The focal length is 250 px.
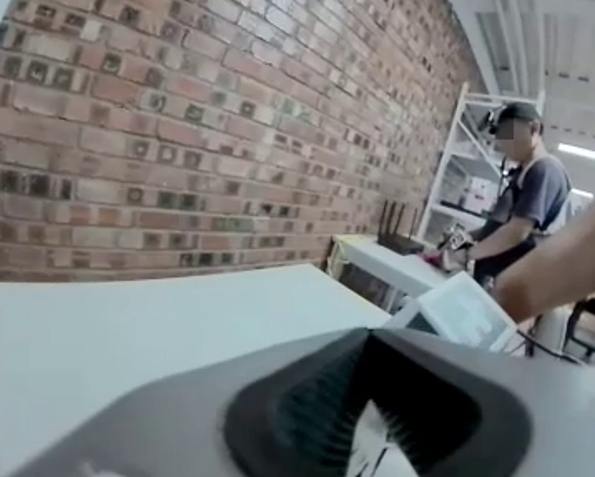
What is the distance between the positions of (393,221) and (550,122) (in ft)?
10.423

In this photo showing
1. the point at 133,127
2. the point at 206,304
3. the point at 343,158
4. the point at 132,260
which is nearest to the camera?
the point at 206,304

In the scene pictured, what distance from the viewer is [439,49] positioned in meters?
1.146

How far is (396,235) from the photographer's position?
4.360 feet

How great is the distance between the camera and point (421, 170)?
1.514m

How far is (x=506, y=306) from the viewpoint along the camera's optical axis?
0.188 meters

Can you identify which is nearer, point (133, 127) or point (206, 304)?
point (206, 304)

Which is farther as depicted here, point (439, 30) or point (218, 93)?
point (439, 30)

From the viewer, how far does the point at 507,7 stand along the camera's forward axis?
2.840 ft

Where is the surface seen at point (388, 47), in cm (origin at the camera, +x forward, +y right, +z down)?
(92.3, 39.1, -90.3)

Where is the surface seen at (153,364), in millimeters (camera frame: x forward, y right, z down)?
(317, -196, 170)

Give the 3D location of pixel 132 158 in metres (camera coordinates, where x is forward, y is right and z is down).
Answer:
(0.599, -0.436, -0.191)

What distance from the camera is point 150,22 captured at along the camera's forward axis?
0.472m

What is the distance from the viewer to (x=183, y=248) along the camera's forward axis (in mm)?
784

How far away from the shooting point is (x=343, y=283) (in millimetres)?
1246

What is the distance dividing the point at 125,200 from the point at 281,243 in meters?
0.568

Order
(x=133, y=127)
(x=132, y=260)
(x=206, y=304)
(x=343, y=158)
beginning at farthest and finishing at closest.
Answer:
1. (x=343, y=158)
2. (x=132, y=260)
3. (x=133, y=127)
4. (x=206, y=304)

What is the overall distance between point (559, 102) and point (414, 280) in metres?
3.199

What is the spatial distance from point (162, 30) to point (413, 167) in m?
1.446

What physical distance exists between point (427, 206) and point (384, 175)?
0.668 meters

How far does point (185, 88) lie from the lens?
602 millimetres

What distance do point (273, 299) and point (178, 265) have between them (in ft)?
1.289

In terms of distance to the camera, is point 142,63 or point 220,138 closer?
point 142,63
